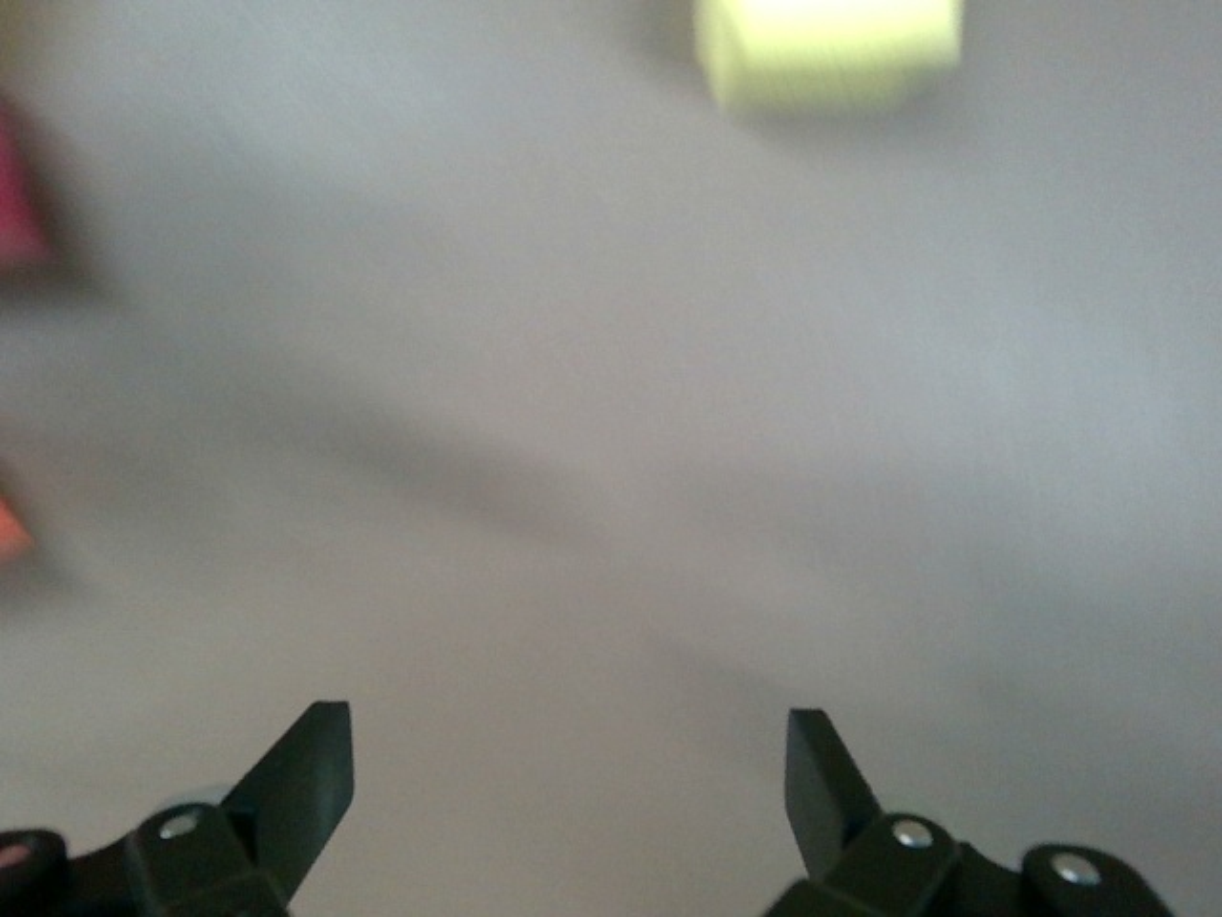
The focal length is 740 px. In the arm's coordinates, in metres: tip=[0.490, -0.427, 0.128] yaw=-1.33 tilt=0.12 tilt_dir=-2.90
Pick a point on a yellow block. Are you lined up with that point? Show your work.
Yellow block: pixel (770, 52)
Where the gripper would land: (590, 552)
Error right in the picture ≈ 0.057 m
Error up in the picture ≈ 0.165 m
Picture right, in the arm's axes = (cos(yaw), sin(yaw)) = (cos(-1.33), sin(-1.33)) = (0.238, -0.971)
Picture up, in the arm's axes = (-sin(yaw), cos(yaw)) = (0.971, 0.238)
Move = error right * picture right + error up * picture up = 0.057 * (0.238, -0.971) + 0.165 * (0.971, 0.238) = (0.174, -0.016) m
New position = tip + move = (0.490, -0.427) + (0.174, -0.016) = (0.664, -0.443) m
Distance to move = sqrt(0.174^2 + (-0.016)^2) = 0.175 m
Lined up (within 0.02 m)? 0.175 >= 0.02, so no
